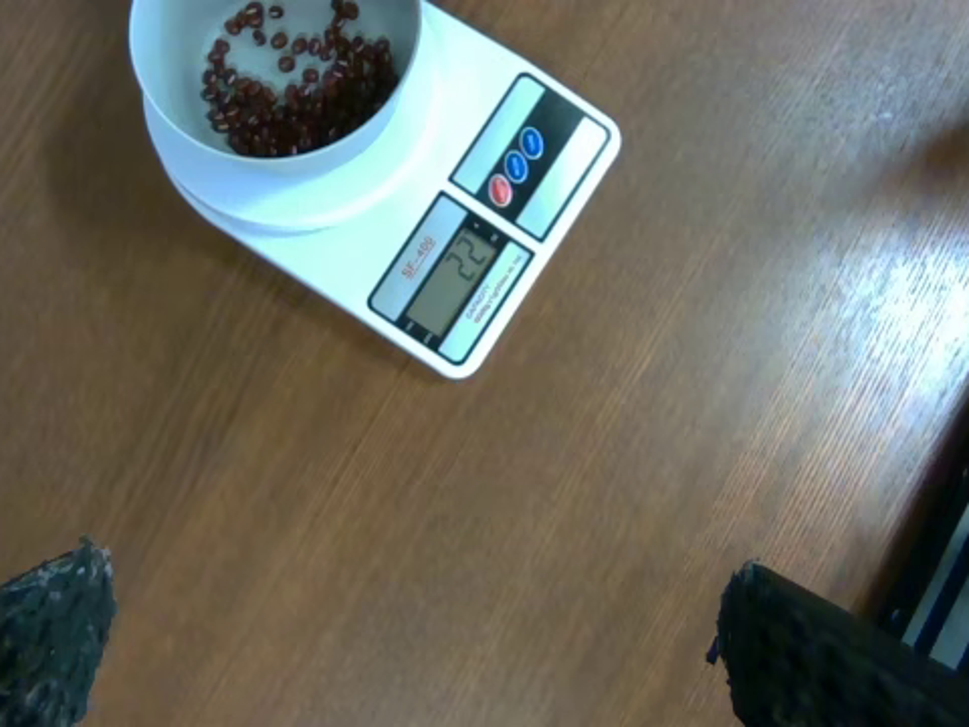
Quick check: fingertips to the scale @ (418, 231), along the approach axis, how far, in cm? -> 24.4 centimeters from the fingertips.
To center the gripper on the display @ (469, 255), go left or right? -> Right, judging by the image.
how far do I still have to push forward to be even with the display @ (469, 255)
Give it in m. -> I'd say 0.240 meters.
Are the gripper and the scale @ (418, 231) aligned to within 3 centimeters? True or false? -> true
